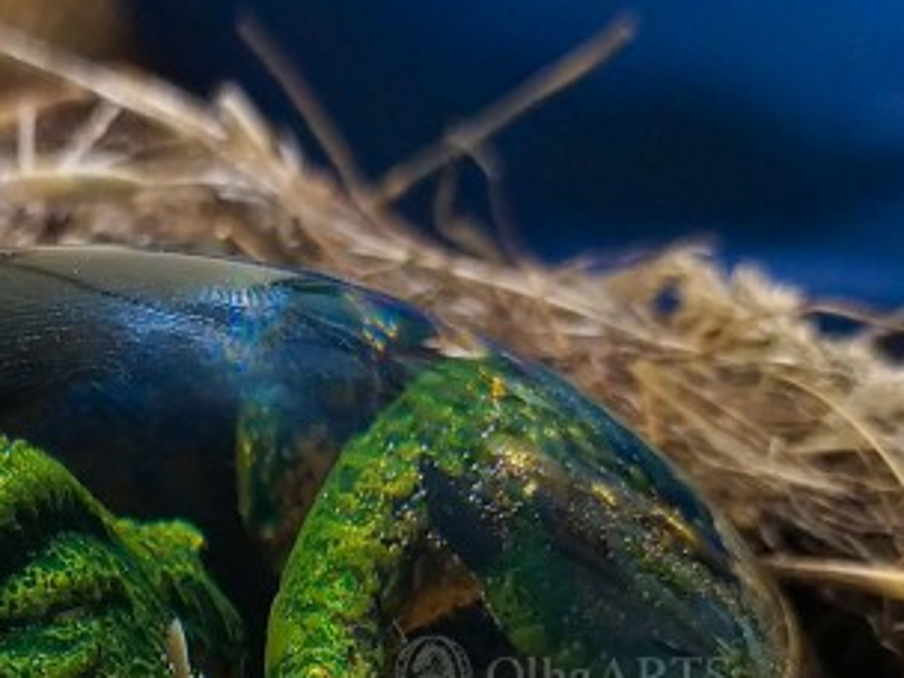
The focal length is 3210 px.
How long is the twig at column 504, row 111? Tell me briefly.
around 2.1 centimetres
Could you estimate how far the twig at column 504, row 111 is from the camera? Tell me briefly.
21.8 centimetres from the camera.
